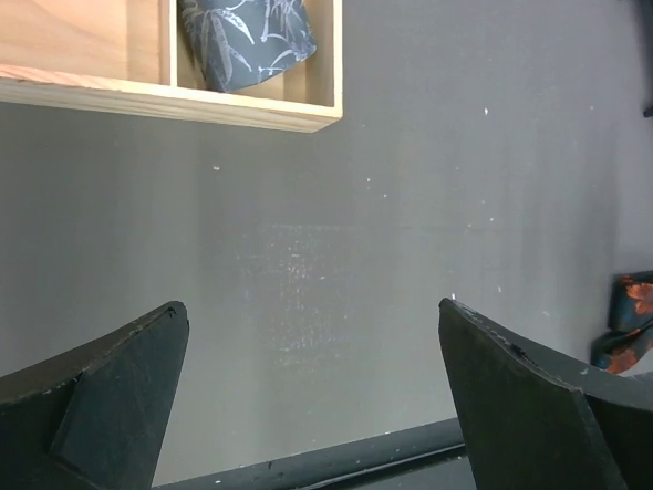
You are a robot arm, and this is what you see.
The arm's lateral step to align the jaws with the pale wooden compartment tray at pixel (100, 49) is 13.6 centimeters left.
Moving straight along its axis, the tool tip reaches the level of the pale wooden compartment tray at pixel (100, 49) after 19.3 centimeters.
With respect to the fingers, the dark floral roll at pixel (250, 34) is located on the left.
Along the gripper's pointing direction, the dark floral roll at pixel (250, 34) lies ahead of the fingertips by 17.5 centimeters.
